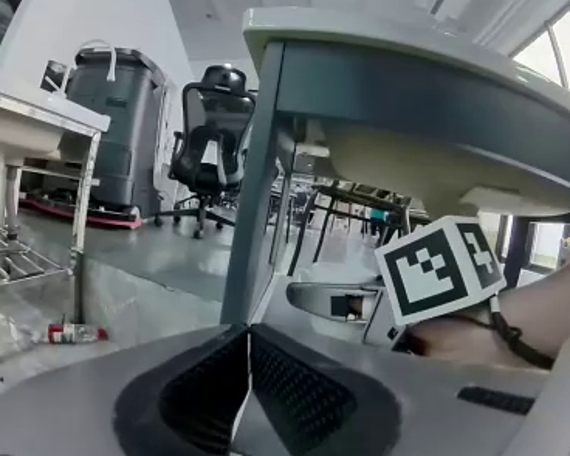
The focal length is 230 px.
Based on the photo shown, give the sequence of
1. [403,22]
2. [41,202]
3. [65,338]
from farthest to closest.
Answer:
1. [41,202]
2. [65,338]
3. [403,22]

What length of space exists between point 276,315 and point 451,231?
269 millimetres

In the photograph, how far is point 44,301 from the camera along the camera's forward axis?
0.643 meters

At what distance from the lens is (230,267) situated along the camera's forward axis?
20.8cm

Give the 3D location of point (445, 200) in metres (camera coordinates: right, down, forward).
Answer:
(0.264, -0.041, 0.356)

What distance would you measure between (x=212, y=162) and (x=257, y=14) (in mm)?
1323

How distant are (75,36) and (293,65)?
266.8cm

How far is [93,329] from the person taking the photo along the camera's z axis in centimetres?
64.1

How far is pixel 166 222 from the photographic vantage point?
161.9 centimetres

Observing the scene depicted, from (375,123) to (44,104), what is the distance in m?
0.771

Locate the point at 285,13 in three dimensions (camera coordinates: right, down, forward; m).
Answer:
(0.008, -0.204, 0.175)

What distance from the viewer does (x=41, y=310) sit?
60.7 cm

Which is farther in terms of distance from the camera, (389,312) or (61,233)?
(61,233)

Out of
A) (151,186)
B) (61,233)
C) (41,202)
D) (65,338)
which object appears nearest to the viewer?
(65,338)

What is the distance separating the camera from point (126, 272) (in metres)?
0.636

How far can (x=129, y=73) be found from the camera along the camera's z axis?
971 mm

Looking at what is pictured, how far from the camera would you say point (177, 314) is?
633mm

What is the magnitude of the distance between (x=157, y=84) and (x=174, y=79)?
2.630 meters

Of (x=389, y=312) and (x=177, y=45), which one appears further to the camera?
(x=177, y=45)

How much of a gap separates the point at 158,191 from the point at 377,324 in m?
1.686

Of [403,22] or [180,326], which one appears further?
[180,326]

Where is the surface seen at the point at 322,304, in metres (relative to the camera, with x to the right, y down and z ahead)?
(0.041, 0.080, 0.243)

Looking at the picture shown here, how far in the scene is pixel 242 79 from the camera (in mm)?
1375
